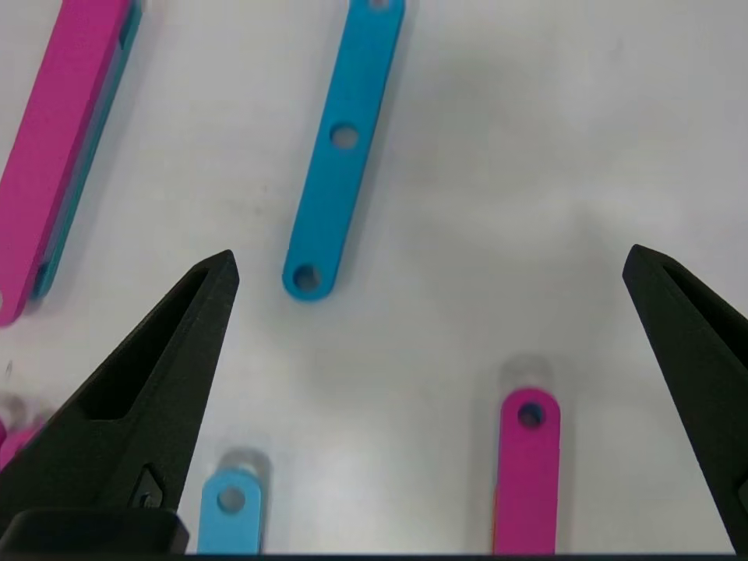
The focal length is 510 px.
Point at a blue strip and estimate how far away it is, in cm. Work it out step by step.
Pixel: (373, 24)
Edge pixels: (316, 140), (368, 154)
Size in the image = √((368 - 316)² + (154 - 140)²) = 54 px
True size ≈ 1.8 cm
Distance = focal length × true size / size in the image = 510 × 1.8 / 54 = 17.0 cm
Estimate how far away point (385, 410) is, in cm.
17.8
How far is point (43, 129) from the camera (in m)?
0.167
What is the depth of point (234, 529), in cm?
16.7
